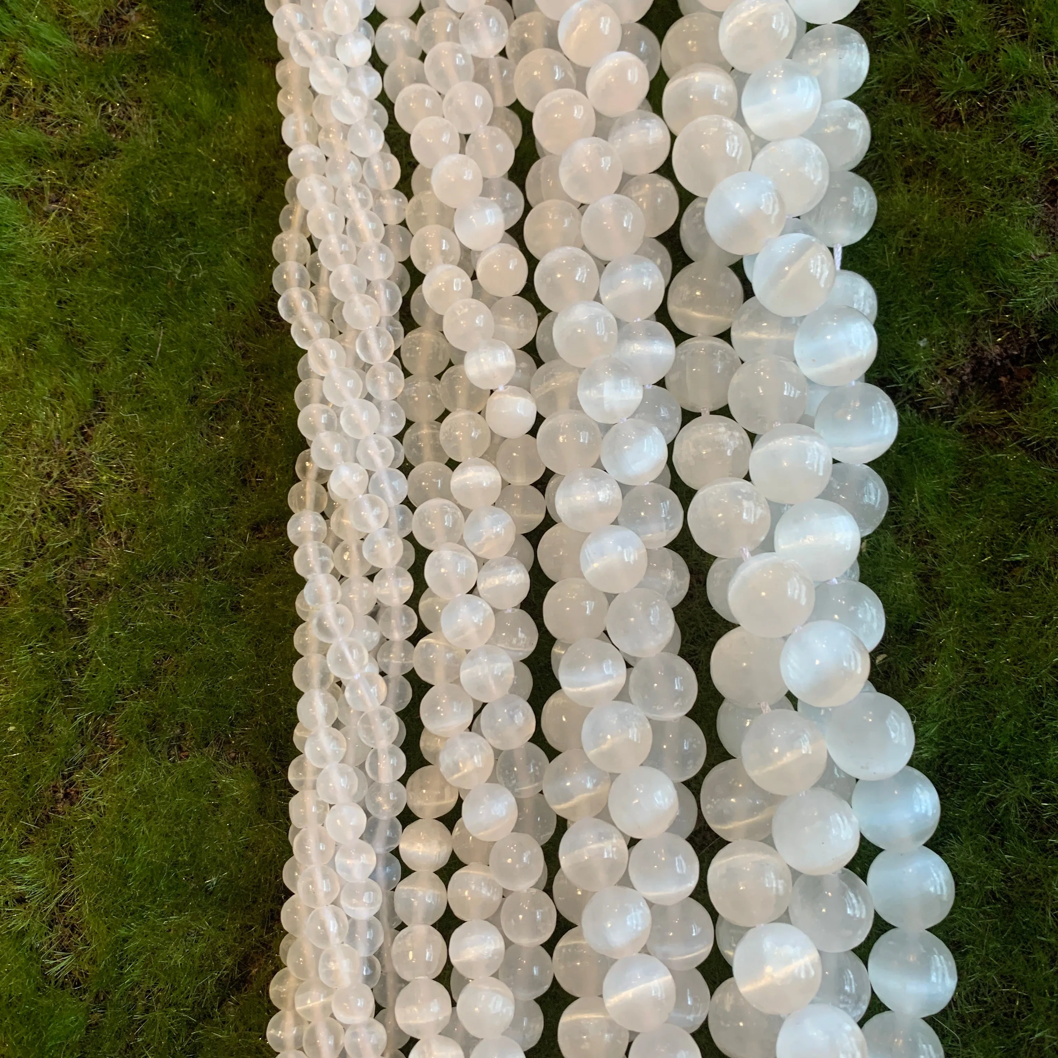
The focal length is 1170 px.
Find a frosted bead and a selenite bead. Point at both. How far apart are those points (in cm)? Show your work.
Frosted bead: at (749, 882), depth ≈ 15.5 cm
Selenite bead: at (912, 972), depth ≈ 15.7 cm
Offset in the image plane ≈ 2.5 cm
Depth offset = 15.7 - 15.5 = 0.2 cm
Straight-line distance = sqrt(offset in the image plane^2 + depth offset^2) = sqrt(2.5^2 + 0.2^2) = 2.5 cm
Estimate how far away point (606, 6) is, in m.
0.174
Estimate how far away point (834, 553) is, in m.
0.160
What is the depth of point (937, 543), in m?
0.189
